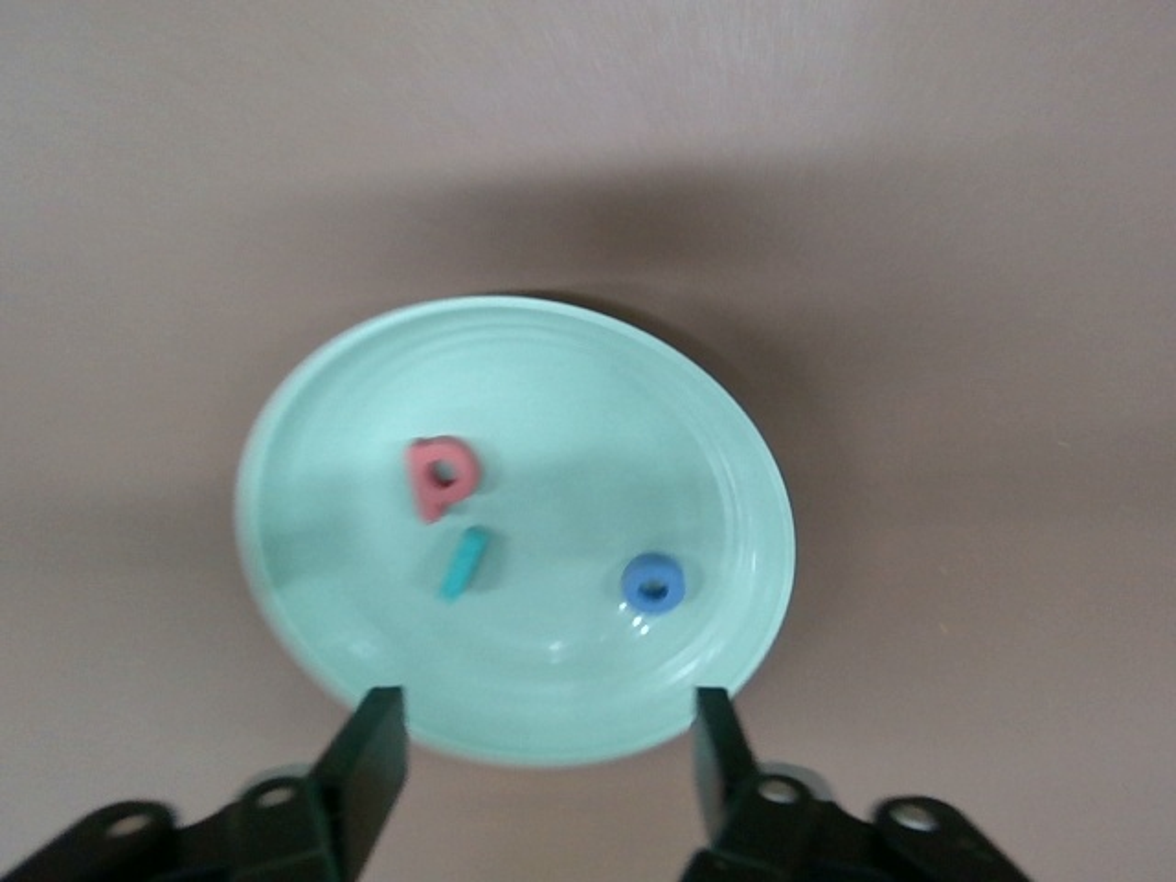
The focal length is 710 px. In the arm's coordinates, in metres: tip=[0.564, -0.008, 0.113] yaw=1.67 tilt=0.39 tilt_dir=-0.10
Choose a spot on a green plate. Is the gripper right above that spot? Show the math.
Green plate: pixel (614, 451)
Spot straight below the gripper: (588, 478)
Offset right in the picture ≈ 0.010 m
Offset up in the picture ≈ 0.012 m
Picture right, in the arm's axes = (cos(yaw), sin(yaw)) = (cos(1.67), sin(1.67)) = (-0.099, 0.995)
Picture up, in the arm's axes = (-sin(yaw), cos(yaw)) = (-0.995, -0.099)
Move = offset right × picture right + offset up × picture up = 0.010 × (-0.099, 0.995) + 0.012 × (-0.995, -0.099) = (-0.013, 0.009) m
Target = tip + move = (0.564, -0.008) + (-0.013, 0.009) = (0.551, 0.001) m
Length of the move = √((-0.013)² + 0.009²) = 0.016 m
Lined up (within 0.02 m)? 0.016 < 0.02, so yes
